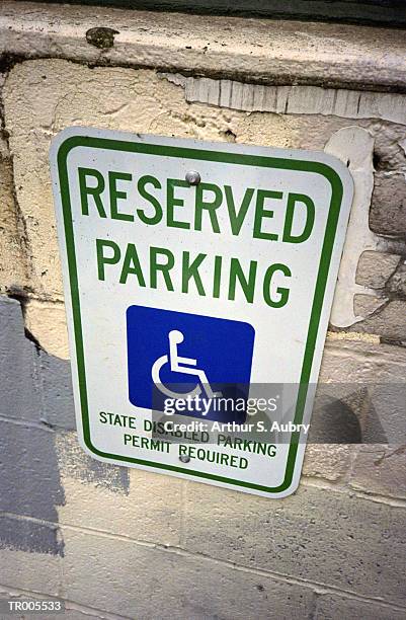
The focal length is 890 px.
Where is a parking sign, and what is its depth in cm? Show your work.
Location: (197, 301)
Edge pixels: (179, 140), (219, 483)
Size in the image = √((219 − 179)² + (483 − 140)²) = 345 px
True size ≈ 43.5 cm
Distance from the camera = focal length × true size / size in the image = 890 × 43.5 / 345 = 112.2 cm
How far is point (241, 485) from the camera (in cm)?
123.8
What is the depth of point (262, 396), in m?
1.170
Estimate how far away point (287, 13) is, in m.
1.020
